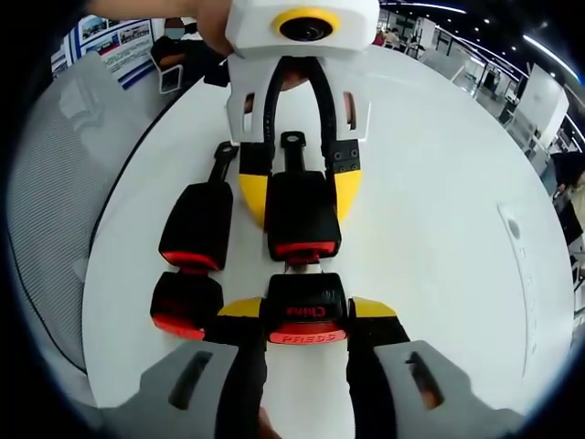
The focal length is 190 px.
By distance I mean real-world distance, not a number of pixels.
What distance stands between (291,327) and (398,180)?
7.26 inches

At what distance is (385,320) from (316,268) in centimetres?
6.0

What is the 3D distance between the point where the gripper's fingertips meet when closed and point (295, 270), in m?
0.03

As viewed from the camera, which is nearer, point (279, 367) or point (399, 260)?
point (279, 367)

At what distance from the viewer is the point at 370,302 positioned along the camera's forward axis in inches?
3.69

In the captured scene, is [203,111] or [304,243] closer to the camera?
[304,243]

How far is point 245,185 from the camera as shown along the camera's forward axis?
131mm

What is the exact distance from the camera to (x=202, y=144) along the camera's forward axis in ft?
0.74

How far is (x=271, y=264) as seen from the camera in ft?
0.47

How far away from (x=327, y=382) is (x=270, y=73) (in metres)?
0.20

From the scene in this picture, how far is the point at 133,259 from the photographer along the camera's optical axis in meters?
0.14

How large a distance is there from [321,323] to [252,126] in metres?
0.12

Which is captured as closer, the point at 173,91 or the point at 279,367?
the point at 279,367

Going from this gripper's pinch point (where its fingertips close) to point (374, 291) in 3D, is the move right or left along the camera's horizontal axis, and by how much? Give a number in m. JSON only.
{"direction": "right", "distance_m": 0.054}

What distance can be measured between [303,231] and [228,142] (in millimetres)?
159

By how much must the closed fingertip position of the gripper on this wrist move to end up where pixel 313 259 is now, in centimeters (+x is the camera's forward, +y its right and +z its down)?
(0.3, 0.6, -3.4)

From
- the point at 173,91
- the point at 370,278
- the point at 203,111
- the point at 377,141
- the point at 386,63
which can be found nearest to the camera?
the point at 370,278

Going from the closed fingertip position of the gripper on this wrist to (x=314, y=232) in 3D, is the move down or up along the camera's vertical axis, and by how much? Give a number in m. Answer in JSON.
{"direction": "up", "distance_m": 0.052}

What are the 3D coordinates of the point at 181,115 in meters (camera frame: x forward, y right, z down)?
(0.278, -0.220, -0.193)

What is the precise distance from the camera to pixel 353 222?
166 mm

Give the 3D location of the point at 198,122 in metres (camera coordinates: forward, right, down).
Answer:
(0.259, -0.163, -0.158)

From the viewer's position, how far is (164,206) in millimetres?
173

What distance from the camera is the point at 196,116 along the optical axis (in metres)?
0.27

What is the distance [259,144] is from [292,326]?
0.367 feet

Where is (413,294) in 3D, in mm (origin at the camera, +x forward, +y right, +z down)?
(132, 95, 63)

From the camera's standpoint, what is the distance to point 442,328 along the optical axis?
0.11 metres

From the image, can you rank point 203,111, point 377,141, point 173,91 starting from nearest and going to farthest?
1. point 377,141
2. point 203,111
3. point 173,91
